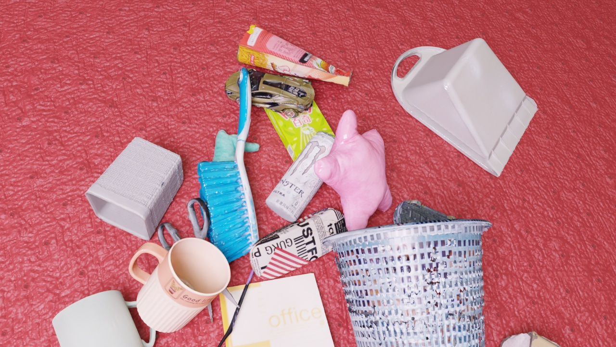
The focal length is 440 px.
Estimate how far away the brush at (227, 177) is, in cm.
68.5
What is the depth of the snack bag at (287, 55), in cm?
81.3
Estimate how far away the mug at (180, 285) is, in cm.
56.9
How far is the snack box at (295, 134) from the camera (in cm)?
78.7
